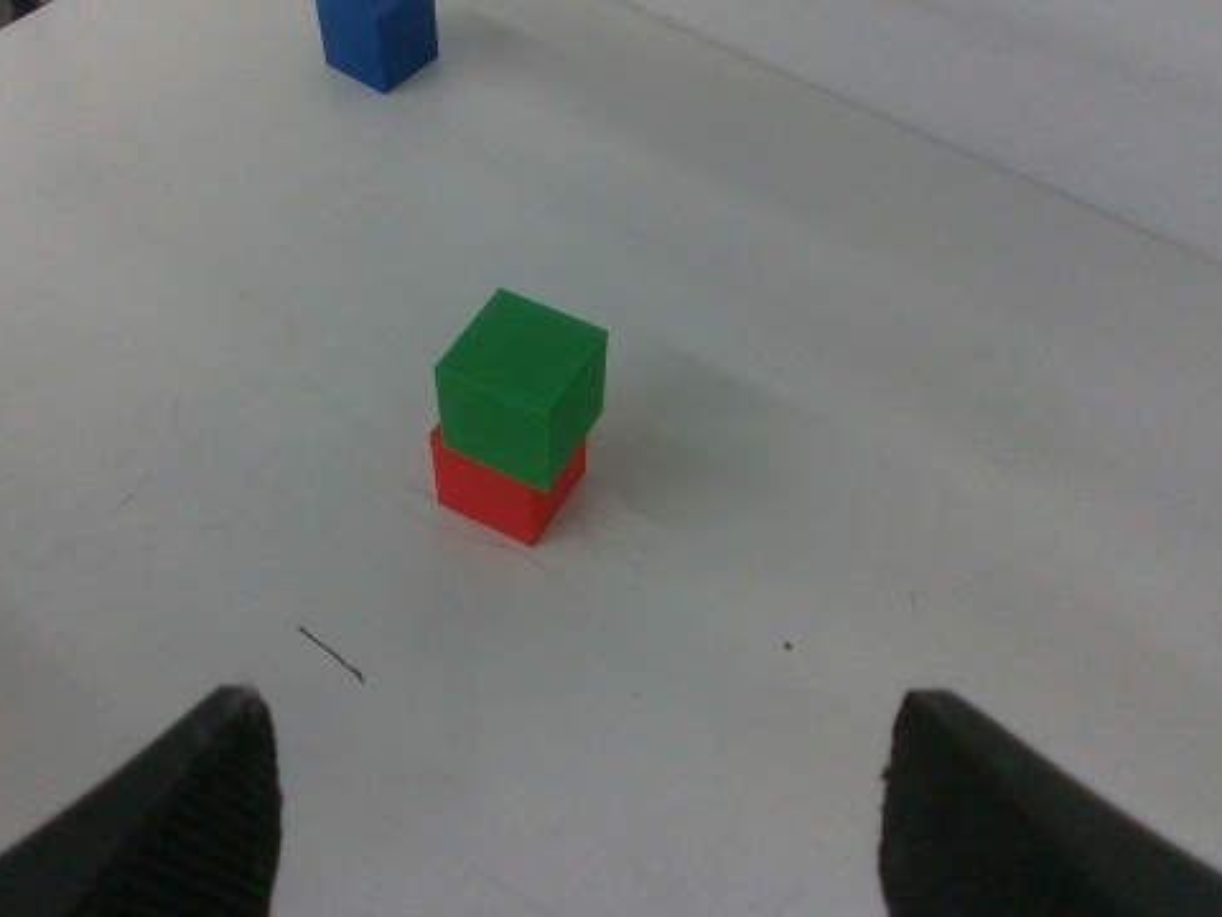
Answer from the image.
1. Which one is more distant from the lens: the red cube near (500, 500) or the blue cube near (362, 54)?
blue cube
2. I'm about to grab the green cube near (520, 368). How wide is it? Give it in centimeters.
6.6
